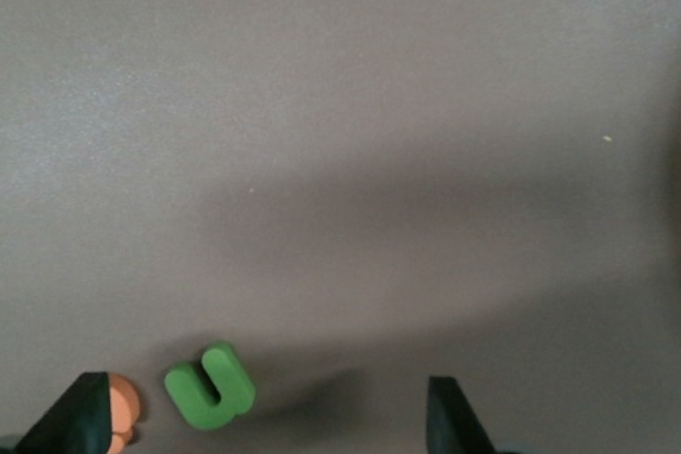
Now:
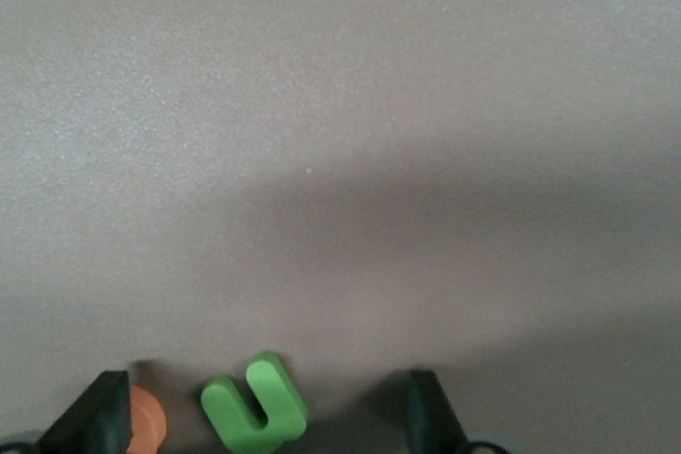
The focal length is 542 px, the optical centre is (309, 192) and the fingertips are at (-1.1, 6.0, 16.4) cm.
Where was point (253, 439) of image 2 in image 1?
[209, 414]
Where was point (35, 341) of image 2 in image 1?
[22, 337]
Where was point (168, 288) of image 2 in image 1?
[137, 289]
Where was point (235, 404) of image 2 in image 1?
[193, 385]
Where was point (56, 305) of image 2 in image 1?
[40, 306]
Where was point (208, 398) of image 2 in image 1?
[171, 381]
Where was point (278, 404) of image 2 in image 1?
[229, 385]
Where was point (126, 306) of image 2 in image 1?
[101, 306]
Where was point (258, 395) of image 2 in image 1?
[212, 378]
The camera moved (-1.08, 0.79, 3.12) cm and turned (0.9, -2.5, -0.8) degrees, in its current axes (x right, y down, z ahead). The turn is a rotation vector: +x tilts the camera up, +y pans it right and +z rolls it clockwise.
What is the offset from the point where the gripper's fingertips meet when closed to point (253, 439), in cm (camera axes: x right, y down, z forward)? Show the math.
Match in image 1: (209, 414)
Lens distortion: small
Corrected for the turn = (209, 414) rotated by (-0.9, 2.5, 0.8) degrees = (230, 421)
Shift in x = 230 - 253 = -23 px
Pixels from centre = 230 - 309 = -79 px
Depth = (focal length × move right - pixels from centre × move ahead) / shift = (542 × (-1.08) - (-79) × 3.12) / (-23) = (-585.36 - (-246.48)) / (-23) = -338.88 / (-23) = 14.7 cm
Right of the camera = (x - centre x) × depth / focal length = (253 - 309) × 14.7 / 542 = -1.5 cm
Down from the camera = (y - centre y) × depth / focal length = (439 - 192) × 14.7 / 542 = 6.7 cm
From the fingertips = (right, down, depth) - fingertips = (-1.5, 6.7, 14.7) - (-1.1, 6.0, 16.4) = (-0.4, 0.7, -1.7) cm
Between the fingers? yes
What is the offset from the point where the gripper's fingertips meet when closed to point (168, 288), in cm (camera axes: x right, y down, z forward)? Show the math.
Match in image 1: (137, 289)
Lens distortion: small
Corrected for the turn = (137, 289) rotated by (-0.9, 2.5, 0.8) degrees = (161, 294)
Shift in x = 161 - 168 = -7 px, too small to triangulate
Depth ≈ 15.3 cm
Right of the camera = (x - centre x) × depth / focal length = (168 - 309) × 15.3 / 542 = -4.0 cm
Down from the camera = (y - centre y) × depth / focal length = (288 - 192) × 15.3 / 542 = 2.7 cm
From the fingertips = (right, down, depth) - fingertips = (-4.0, 2.7, 15.3) - (-1.1, 6.0, 16.4) = (-2.9, -3.3, -1.1) cm
Between the fingers? no
